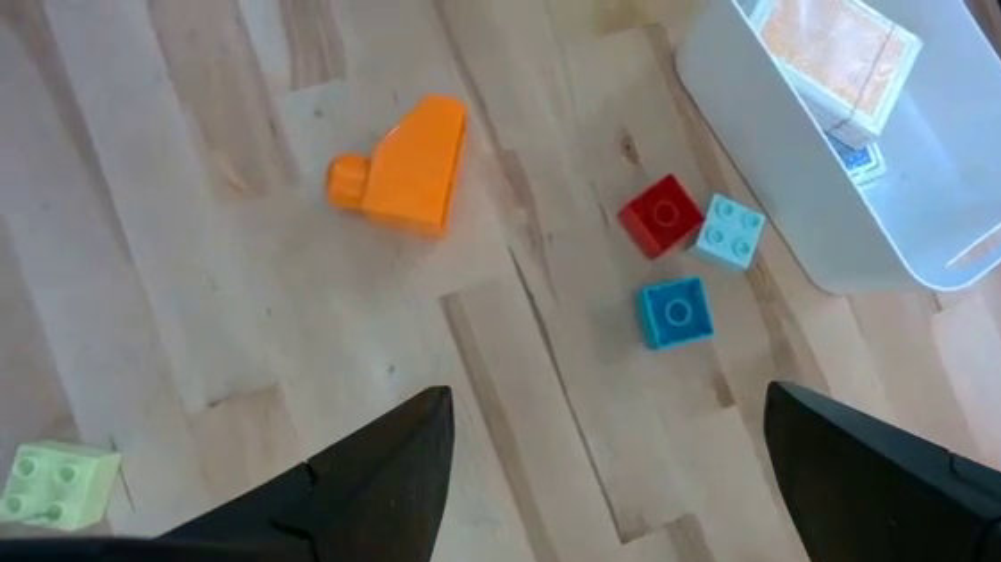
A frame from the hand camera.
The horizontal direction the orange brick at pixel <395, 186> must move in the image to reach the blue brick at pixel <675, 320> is right.
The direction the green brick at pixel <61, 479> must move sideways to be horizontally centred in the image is right.
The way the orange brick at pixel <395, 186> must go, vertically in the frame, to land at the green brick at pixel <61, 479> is down.
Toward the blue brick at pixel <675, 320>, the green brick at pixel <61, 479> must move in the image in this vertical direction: up.
